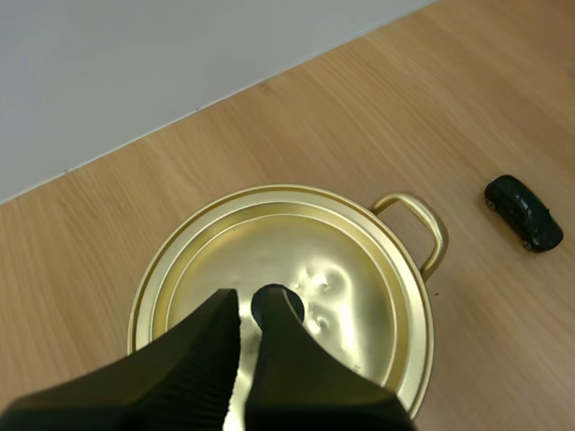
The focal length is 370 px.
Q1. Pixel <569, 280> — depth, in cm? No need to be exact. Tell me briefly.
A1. I'd say 28 centimeters.

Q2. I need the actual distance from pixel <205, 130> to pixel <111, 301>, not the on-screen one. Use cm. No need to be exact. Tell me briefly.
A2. About 18 centimeters.

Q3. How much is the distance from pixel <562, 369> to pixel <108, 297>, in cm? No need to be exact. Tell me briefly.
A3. 34 centimeters or so.

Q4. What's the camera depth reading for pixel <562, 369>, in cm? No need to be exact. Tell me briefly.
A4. Roughly 25 centimeters.

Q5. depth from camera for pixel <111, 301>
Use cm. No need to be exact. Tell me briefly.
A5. About 29 centimeters.

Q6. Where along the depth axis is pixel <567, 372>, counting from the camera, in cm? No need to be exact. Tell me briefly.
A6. Somewhere near 25 centimeters.

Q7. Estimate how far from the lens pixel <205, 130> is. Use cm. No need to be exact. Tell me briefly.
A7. 36 centimeters from the camera.

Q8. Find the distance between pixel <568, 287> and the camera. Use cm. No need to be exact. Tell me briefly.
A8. It's roughly 28 centimeters from the lens.

